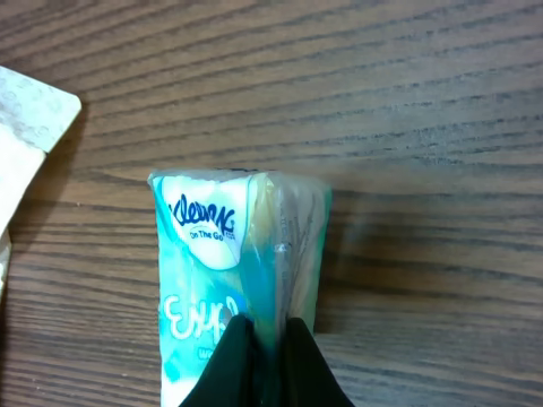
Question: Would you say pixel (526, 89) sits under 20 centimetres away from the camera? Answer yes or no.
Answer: Yes.

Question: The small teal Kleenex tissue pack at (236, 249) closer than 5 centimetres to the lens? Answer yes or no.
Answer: No.

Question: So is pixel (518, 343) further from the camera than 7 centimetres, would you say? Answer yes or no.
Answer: Yes.

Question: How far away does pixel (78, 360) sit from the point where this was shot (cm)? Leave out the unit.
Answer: 16.1

